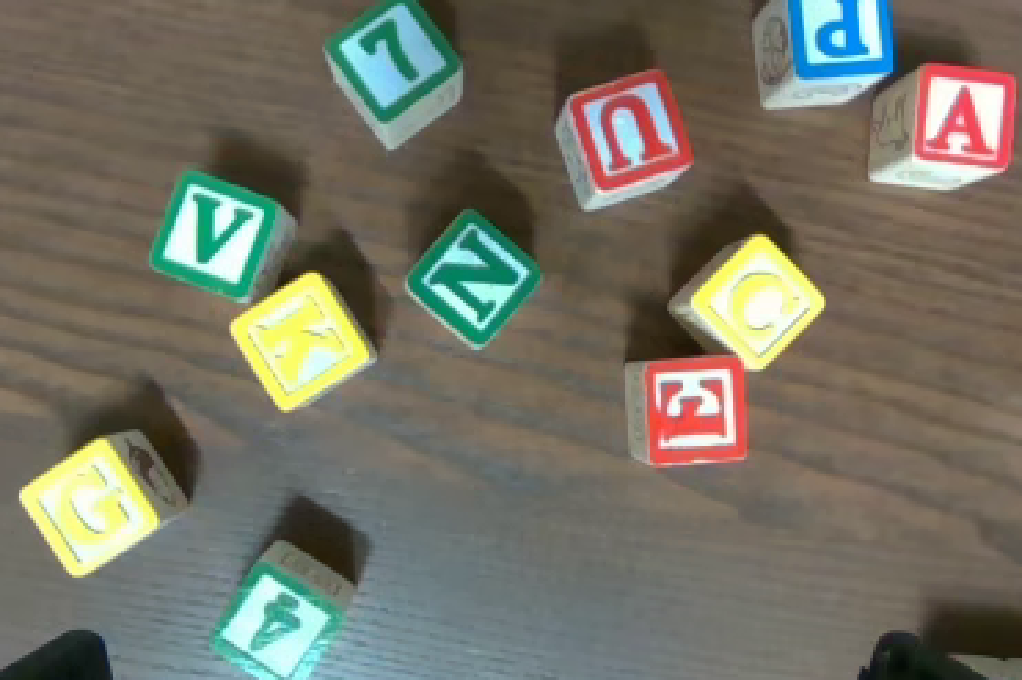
(1) the green block seen at (477, 273), width
Tell me briefly.
Solution: I'd put it at 3.0 centimetres.
(2) width of the pale yellow-faced cube seen at (298, 337)? Tell me briefly.
Solution: About 3.0 centimetres.
(3) How far off is the green block seen at (477, 273) from whoever took this picture? Tell me briefly.
Solution: Estimated at 25.6 centimetres.
